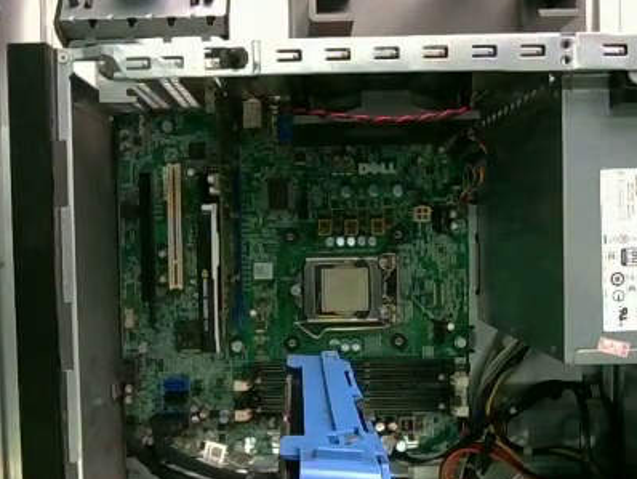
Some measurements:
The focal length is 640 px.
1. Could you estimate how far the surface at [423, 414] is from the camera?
Around 447 millimetres
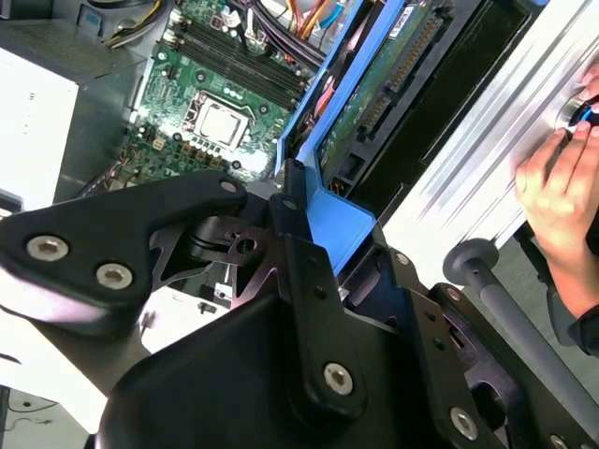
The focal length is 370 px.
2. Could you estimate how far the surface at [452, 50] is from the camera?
Around 120 millimetres
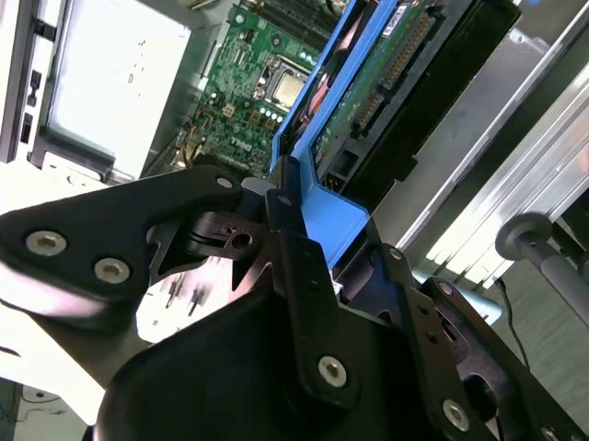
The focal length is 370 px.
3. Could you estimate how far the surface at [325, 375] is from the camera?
Around 64 millimetres
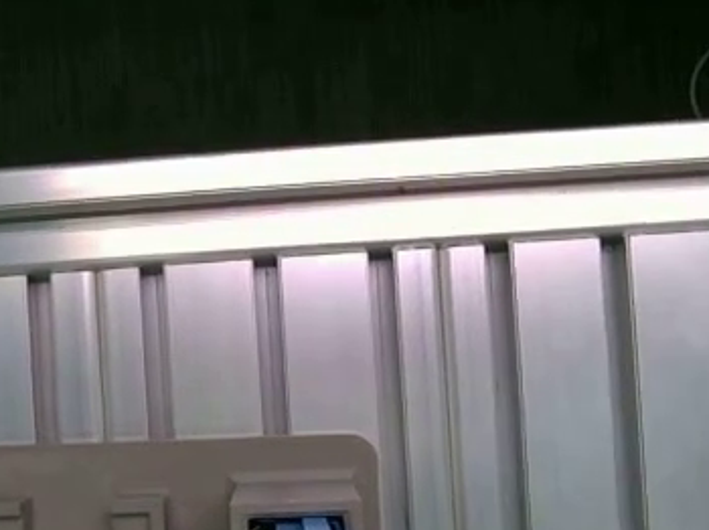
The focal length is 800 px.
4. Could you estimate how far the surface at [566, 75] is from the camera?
Around 1113 millimetres
